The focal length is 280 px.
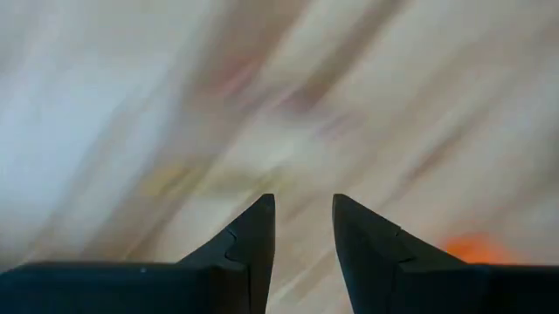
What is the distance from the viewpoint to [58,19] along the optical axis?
0.487ft

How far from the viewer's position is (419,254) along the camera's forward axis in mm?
61

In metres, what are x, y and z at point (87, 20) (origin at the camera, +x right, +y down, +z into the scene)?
(-0.104, -0.075, 0.150)

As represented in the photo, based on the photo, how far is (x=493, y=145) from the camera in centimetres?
21.3

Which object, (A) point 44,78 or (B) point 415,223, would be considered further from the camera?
(B) point 415,223

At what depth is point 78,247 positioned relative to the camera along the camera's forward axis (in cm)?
20.5

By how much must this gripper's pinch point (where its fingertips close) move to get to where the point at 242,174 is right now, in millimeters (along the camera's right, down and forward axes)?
(-37, -8, 88)

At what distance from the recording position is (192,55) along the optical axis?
163 mm

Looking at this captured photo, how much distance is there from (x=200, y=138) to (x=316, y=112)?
0.254 feet

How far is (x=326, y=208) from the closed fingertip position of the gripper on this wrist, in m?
0.112

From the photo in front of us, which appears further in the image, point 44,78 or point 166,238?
point 166,238

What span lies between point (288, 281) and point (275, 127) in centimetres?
13.9

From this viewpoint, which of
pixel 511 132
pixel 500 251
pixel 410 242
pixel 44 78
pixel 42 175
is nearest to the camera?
pixel 410 242

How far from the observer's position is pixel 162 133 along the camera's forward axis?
0.179 m

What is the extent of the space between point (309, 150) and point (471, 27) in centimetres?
12.7

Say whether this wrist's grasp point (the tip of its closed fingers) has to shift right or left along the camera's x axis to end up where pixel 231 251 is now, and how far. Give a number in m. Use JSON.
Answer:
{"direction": "left", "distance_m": 0.021}

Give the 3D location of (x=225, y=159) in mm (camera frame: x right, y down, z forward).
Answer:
(-38, 0, 191)

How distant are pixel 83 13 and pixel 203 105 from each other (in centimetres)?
7.7

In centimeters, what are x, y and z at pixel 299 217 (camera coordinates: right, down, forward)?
(1.4, 4.5, 21.8)

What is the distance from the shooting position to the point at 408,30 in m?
0.172

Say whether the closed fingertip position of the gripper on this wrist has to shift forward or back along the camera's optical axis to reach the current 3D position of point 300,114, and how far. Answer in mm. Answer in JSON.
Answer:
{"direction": "forward", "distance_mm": 75}

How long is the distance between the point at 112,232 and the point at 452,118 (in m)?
0.258

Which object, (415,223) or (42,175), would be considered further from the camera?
(415,223)

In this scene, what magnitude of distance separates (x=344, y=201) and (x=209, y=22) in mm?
126

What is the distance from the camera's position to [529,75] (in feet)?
0.635

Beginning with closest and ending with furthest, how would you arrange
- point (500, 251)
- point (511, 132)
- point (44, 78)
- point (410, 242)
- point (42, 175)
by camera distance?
point (410, 242) → point (44, 78) → point (42, 175) → point (511, 132) → point (500, 251)

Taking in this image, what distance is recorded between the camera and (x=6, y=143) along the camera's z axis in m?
0.170
